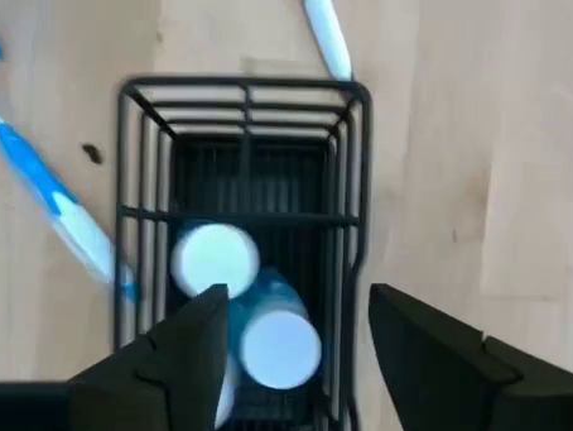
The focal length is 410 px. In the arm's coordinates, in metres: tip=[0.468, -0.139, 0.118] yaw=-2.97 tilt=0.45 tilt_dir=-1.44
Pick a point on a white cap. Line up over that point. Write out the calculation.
White cap: pixel (216, 258)
Going straight down, the gripper lands at: (275, 282)
Gap right in the picture ≈ -0.023 m
Gap up in the picture ≈ 0.010 m
Picture right, in the arm's axes = (cos(yaw), sin(yaw)) = (cos(-2.97), sin(-2.97)) = (-0.985, -0.171)
Picture up, in the arm's axes = (-sin(yaw), cos(yaw)) = (0.171, -0.985)
Move = gap right × picture right + gap up × picture up = -0.023 × (-0.985, -0.171) + 0.010 × (0.171, -0.985) = (0.024, -0.006) m
Goal = tip + move = (0.468, -0.139) + (0.024, -0.006) = (0.492, -0.145) m
Distance to move = √(0.024² + (-0.006)²) = 0.025 m
Lined up already (within 0.02 m)? 0.025 ≥ 0.02, so no
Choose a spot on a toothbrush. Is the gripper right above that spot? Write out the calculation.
Toothbrush: pixel (82, 234)
Going straight down, the gripper lands at: (275, 282)
Gap right in the picture ≈ -0.100 m
Gap up in the picture ≈ 0.024 m
Picture right, in the arm's axes = (cos(yaw), sin(yaw)) = (cos(-2.97), sin(-2.97)) = (-0.985, -0.171)
Picture up, in the arm's axes = (-sin(yaw), cos(yaw)) = (0.171, -0.985)
Move = gap right × picture right + gap up × picture up = -0.100 × (-0.985, -0.171) + 0.024 × (0.171, -0.985) = (0.103, -0.007) m
Goal = tip + move = (0.468, -0.139) + (0.103, -0.007) = (0.571, -0.146) m
Distance to move = √(0.103² + (-0.007)²) = 0.103 m
Lined up (within 0.02 m)? 0.103 ≥ 0.02, so no
